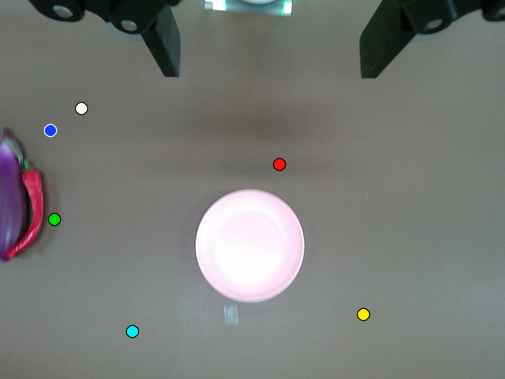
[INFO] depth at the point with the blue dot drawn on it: 60 cm.
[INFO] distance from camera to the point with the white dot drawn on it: 62 cm.
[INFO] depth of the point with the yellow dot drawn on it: 57 cm.
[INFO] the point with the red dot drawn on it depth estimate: 62 cm.
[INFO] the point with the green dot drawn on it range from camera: 57 cm.
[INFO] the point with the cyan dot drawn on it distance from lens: 54 cm.
